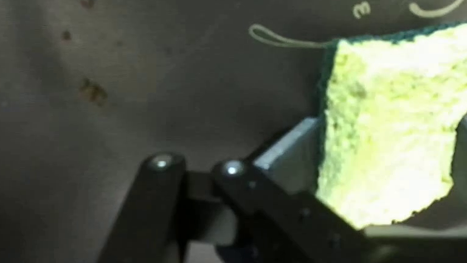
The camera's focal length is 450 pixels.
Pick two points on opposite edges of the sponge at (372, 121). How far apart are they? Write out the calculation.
Actual span ≈ 4.5 cm
Edge pixels: (323, 117), (456, 128)
Span in the image = √((456 − 323)² + (128 − 117)²) = 133 px
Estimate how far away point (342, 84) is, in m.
0.136
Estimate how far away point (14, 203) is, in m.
0.138
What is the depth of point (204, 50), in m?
0.136
